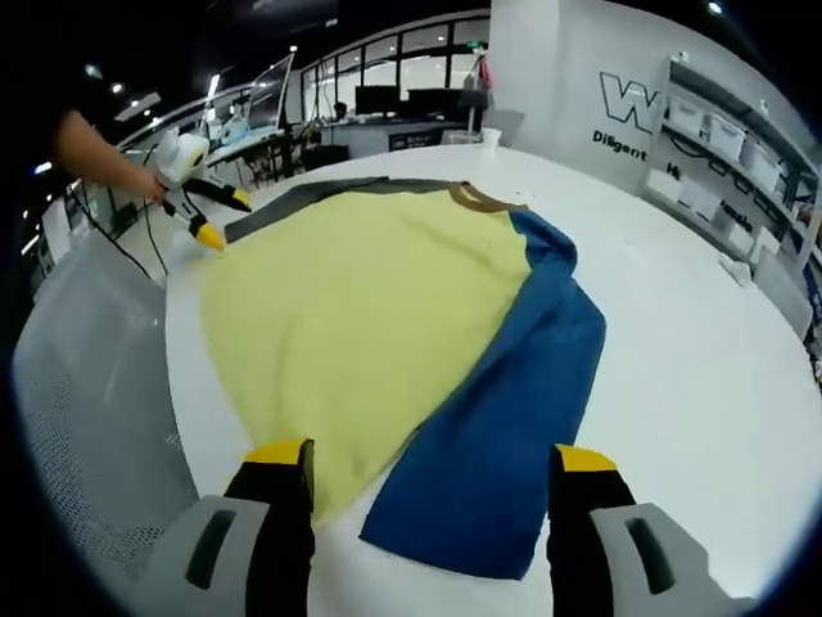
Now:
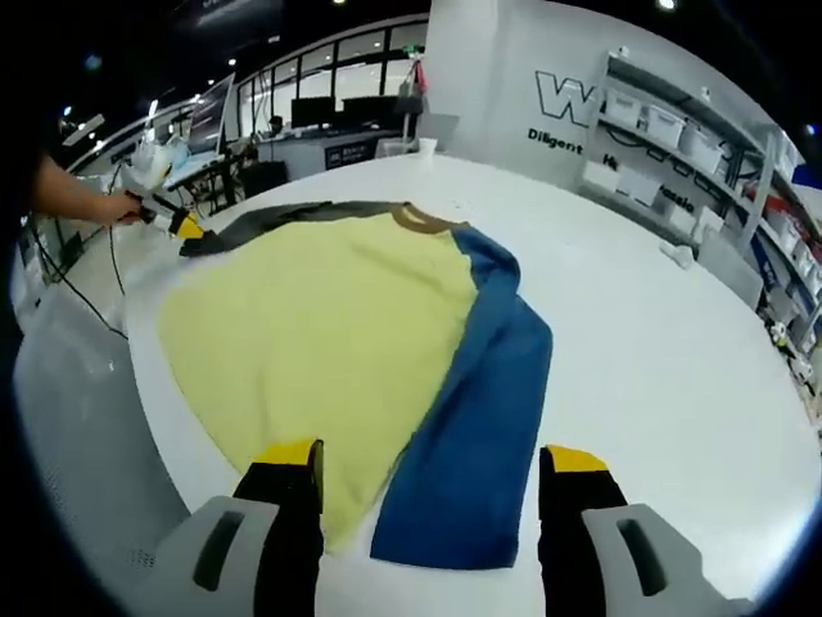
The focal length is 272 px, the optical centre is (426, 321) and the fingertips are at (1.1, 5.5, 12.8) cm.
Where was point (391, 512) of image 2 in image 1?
[392, 492]
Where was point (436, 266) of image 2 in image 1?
[492, 247]
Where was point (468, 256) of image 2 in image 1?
[523, 236]
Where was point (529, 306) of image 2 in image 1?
[584, 292]
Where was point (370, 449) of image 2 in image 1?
[384, 427]
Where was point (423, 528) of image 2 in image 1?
[425, 517]
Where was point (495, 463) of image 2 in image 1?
[521, 455]
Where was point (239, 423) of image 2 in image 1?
[261, 388]
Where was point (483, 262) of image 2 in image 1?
[539, 245]
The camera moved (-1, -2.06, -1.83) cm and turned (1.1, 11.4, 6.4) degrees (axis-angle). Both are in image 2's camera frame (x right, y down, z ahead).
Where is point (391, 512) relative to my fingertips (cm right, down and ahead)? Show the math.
Same point in image 1: (392, 492)
Lens distortion: too large to triangulate
Depth by eye ≈ 13.5 cm
Right of the camera ≈ -2.2 cm
Down from the camera ≈ 11.6 cm
From the fingertips = (right, down, depth) - fingertips = (-2.2, 11.6, 13.5) - (1.1, 5.5, 12.8) = (-3.3, 6.1, 0.7) cm
Would closing now pinch that exact spot? no
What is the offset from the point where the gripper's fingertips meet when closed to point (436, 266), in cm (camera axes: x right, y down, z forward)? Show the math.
Same point in image 1: (492, 247)
Lens distortion: too large to triangulate
Depth by eye ≈ 32.8 cm
Right of the camera = (x - centre x) * depth / focal length = (436 - 426) * 32.8 / 272 = 1.2 cm
Down from the camera = (y - centre y) * depth / focal length = (266 - 321) * 32.8 / 272 = -6.6 cm
From the fingertips = (right, down, depth) - fingertips = (1.2, -6.6, 32.8) - (1.1, 5.5, 12.8) = (0.1, -12.1, 20.0) cm
Would closing now pinch that exact spot? no
